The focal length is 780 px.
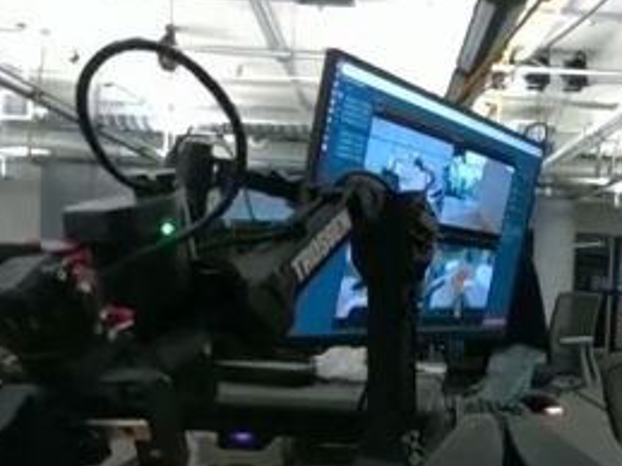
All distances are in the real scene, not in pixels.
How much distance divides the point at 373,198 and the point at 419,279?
9.1 centimetres

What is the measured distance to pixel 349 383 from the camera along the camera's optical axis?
1.277 m

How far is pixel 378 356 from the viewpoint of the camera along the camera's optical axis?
75.0 cm

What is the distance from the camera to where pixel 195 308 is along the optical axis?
495mm

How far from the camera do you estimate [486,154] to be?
1418 mm

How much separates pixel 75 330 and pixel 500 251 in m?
1.220

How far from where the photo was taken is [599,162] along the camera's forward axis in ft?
15.812

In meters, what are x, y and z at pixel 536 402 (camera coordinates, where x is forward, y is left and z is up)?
(1.499, -0.455, -0.339)

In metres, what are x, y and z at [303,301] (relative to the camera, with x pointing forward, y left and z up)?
(1.121, 0.006, -0.098)

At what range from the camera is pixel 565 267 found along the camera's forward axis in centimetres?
486.4

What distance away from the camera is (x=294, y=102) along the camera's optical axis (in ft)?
16.222

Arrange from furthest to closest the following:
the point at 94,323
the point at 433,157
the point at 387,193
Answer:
1. the point at 433,157
2. the point at 387,193
3. the point at 94,323

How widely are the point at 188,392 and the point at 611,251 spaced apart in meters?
4.769

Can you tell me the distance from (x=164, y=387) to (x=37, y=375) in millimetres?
60

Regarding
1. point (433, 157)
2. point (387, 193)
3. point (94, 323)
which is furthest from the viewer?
point (433, 157)

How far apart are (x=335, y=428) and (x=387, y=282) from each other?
1.525 feet

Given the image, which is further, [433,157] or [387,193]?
[433,157]

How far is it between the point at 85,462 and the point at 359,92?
81.0cm

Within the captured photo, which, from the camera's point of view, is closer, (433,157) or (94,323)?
(94,323)

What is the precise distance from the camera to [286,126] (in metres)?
4.960

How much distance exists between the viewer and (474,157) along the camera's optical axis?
1.389 metres

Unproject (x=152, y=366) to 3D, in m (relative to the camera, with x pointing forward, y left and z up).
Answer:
(0.417, 0.081, -0.070)
